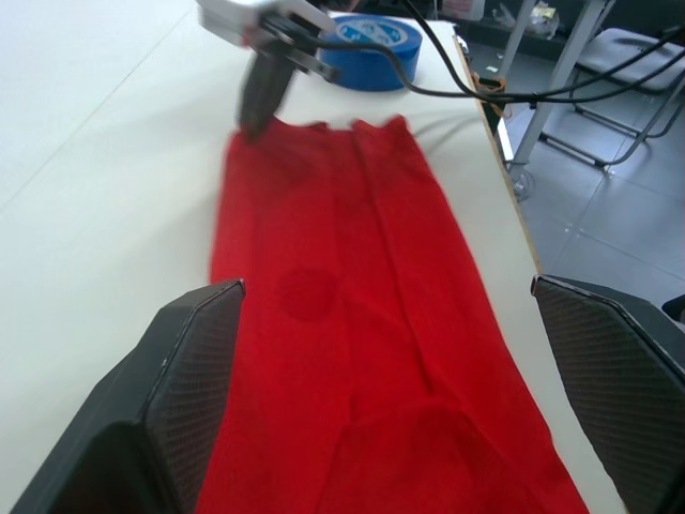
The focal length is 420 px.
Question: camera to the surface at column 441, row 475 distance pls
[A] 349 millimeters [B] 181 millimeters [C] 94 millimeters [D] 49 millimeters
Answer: [B] 181 millimeters

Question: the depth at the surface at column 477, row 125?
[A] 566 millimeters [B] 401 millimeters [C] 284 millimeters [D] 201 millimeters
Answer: [B] 401 millimeters

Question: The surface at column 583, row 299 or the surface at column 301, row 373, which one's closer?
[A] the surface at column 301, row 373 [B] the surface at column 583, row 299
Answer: [B] the surface at column 583, row 299

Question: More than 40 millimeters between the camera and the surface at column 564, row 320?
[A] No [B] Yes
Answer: [B] Yes

